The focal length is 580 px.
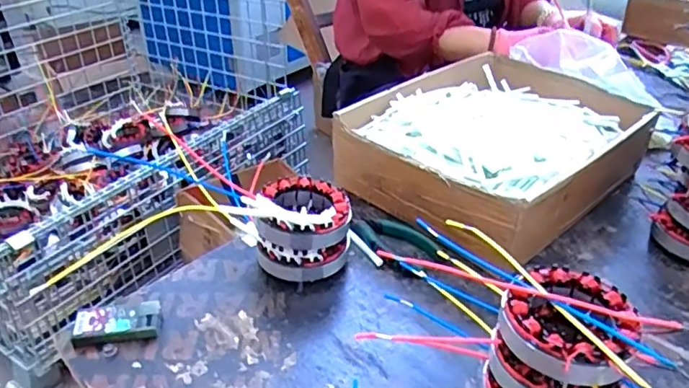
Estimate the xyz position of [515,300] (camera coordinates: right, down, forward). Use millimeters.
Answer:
(114, 71, 383)

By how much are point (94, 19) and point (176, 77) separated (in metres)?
0.39

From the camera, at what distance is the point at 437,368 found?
45.4cm

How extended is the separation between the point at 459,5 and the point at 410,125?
0.50m

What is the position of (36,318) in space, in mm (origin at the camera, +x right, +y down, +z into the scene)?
(-527, 213, 988)

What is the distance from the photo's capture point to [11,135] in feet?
4.92

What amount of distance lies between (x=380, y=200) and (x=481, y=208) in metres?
0.13

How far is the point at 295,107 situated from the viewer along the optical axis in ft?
4.60

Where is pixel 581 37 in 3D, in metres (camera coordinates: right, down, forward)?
(0.308, -0.202, 0.748)

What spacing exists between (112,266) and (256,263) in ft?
2.17

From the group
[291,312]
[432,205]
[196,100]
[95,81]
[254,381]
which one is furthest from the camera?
[95,81]

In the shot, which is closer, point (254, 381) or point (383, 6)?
point (254, 381)

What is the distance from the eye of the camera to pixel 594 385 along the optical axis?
1.163 feet

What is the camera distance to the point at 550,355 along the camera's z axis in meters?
0.35

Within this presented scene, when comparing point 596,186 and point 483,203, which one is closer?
point 483,203

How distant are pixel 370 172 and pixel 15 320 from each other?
2.400ft

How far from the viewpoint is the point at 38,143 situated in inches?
56.08

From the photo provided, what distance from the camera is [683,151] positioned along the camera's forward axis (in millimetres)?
536

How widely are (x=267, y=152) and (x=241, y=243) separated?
0.83m

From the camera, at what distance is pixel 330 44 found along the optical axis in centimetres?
123.4

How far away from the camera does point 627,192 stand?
690mm

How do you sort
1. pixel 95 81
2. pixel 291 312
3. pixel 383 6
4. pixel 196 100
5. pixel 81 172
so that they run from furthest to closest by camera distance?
1. pixel 95 81
2. pixel 196 100
3. pixel 81 172
4. pixel 383 6
5. pixel 291 312

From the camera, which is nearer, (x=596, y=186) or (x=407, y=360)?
(x=407, y=360)
